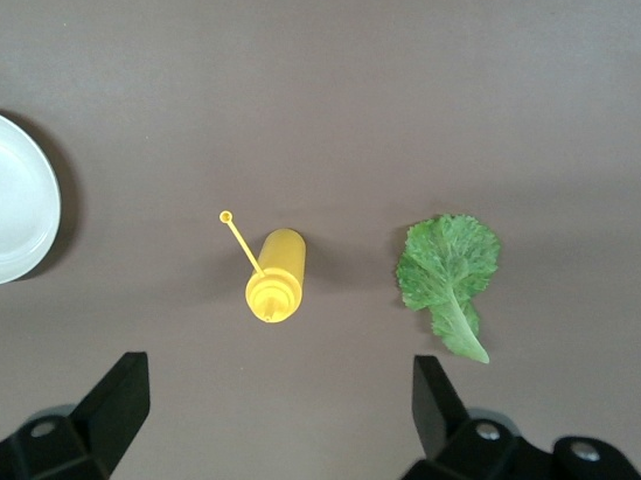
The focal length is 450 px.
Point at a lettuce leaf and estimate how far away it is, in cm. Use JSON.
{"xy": [448, 277], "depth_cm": 49.6}
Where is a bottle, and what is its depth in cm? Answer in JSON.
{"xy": [276, 277], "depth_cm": 37.4}
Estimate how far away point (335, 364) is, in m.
0.543
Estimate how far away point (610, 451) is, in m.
0.094
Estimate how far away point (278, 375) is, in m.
0.546
